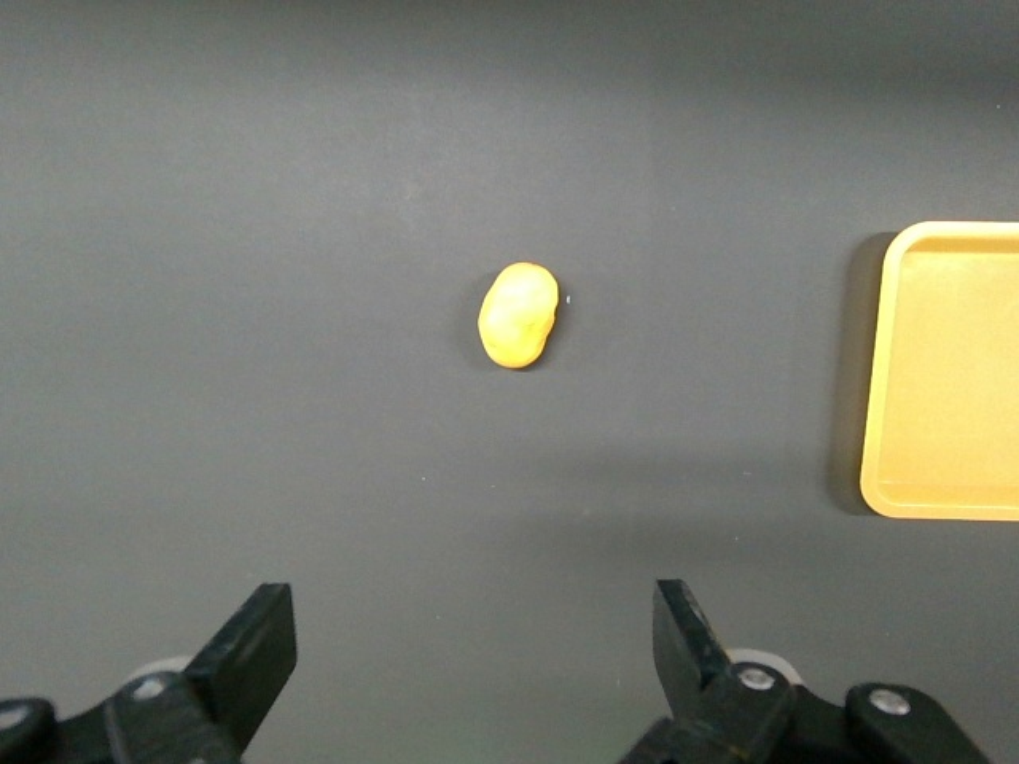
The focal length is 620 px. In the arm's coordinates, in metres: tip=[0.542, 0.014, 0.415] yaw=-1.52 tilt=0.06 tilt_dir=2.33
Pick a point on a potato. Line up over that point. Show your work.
Potato: at (521, 315)
Going straight down, the gripper lands at: (523, 398)
Gap right in the image ≈ 0.002 m
Gap up in the image ≈ 0.078 m
Image right, in the arm's axes = (cos(yaw), sin(yaw)) = (cos(-1.52), sin(-1.52)) = (0.051, -0.999)
Image up, in the arm's axes = (-sin(yaw), cos(yaw)) = (0.999, 0.051)
Move = gap right × image right + gap up × image up = 0.002 × (0.051, -0.999) + 0.078 × (0.999, 0.051) = (0.078, 0.002) m
Target = tip + move = (0.542, 0.014) + (0.078, 0.002) = (0.620, 0.016) m
Distance to move = √(0.078² + 0.002²) = 0.078 m
Lined up to begin with (within 0.02 m)? 0.078 ≥ 0.02, so no
